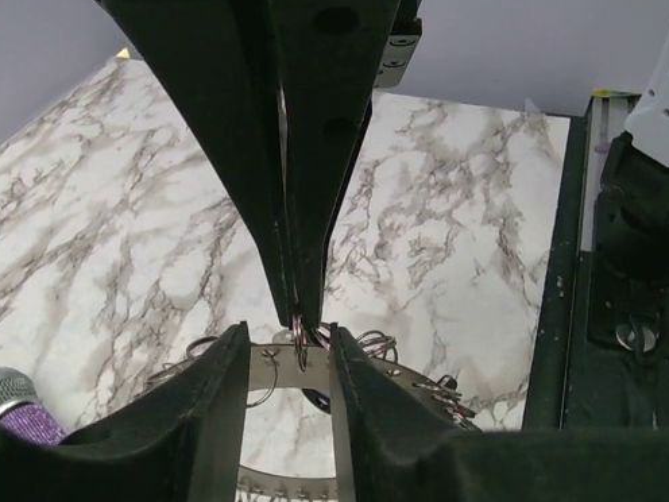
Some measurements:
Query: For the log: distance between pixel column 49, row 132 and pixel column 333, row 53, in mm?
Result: around 755 mm
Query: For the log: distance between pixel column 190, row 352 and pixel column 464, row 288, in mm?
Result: around 257 mm
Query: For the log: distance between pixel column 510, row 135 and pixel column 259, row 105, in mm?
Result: around 607 mm
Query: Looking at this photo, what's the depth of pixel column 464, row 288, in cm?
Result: around 49.8 cm
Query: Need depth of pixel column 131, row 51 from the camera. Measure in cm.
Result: around 91.0 cm
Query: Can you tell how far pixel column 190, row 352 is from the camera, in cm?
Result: around 45.7 cm
